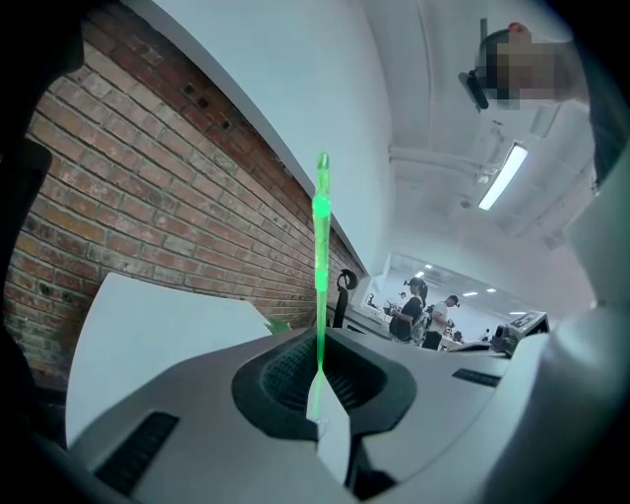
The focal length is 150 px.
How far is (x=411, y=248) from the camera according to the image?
270.4 cm

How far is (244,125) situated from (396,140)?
2160mm

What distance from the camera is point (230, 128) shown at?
0.416 meters

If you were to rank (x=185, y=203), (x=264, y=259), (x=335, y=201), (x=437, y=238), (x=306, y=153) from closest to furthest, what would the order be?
(x=185, y=203), (x=306, y=153), (x=264, y=259), (x=335, y=201), (x=437, y=238)

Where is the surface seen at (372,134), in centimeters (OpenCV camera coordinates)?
(49.5, -106.7, 107.1)

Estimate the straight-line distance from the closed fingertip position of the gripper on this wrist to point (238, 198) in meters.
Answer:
0.631

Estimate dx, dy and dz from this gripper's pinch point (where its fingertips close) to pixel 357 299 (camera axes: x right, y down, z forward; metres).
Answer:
(0.805, 0.866, 2.726)

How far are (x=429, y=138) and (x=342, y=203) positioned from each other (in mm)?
1775

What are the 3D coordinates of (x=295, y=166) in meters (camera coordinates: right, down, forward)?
(-0.097, -0.399, 0.621)

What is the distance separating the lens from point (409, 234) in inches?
109.77

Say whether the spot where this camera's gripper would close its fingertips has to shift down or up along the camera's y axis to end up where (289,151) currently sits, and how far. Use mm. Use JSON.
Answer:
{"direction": "up", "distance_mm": 470}

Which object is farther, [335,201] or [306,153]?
[335,201]

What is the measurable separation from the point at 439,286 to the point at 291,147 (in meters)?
7.167

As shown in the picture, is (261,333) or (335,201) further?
(335,201)

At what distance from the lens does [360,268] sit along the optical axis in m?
2.529

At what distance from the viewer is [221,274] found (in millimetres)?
598

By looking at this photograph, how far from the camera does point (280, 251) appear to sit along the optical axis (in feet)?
2.847

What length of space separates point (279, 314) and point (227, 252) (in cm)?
65.4

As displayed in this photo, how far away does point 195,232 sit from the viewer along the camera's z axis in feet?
1.504

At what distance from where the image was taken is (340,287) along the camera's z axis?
1.213 metres

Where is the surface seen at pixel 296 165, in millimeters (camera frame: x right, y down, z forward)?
(-91, -398, 612)

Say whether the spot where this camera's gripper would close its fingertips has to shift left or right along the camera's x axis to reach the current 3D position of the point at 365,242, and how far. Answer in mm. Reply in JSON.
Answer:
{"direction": "right", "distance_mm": 608}

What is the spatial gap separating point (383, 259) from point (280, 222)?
2628 mm

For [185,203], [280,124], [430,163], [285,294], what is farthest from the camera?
[430,163]

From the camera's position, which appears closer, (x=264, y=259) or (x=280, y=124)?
(x=280, y=124)

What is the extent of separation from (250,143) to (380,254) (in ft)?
9.661

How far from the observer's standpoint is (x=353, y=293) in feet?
9.387
